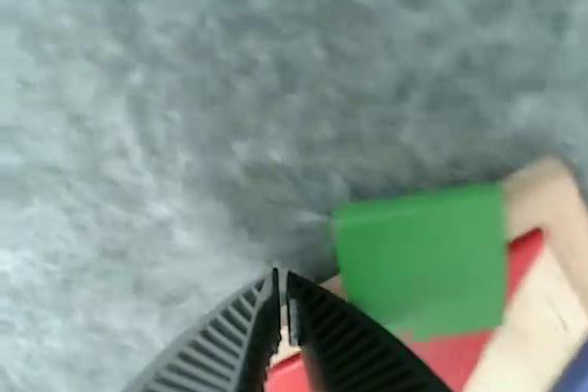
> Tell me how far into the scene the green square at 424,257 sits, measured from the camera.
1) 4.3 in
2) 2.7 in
1)
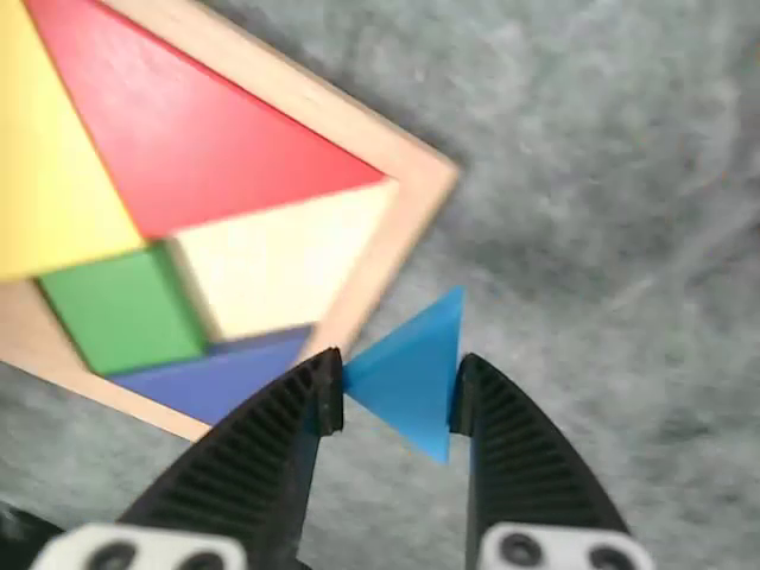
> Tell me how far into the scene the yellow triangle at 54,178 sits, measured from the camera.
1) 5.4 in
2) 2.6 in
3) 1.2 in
1)
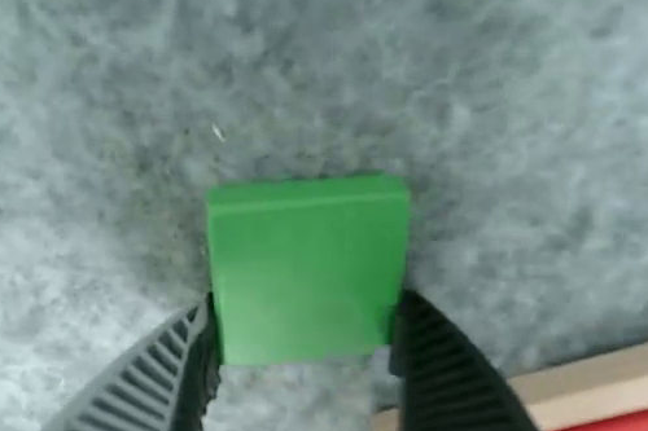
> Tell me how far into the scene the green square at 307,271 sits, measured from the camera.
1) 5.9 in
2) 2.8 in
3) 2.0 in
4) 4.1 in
4)
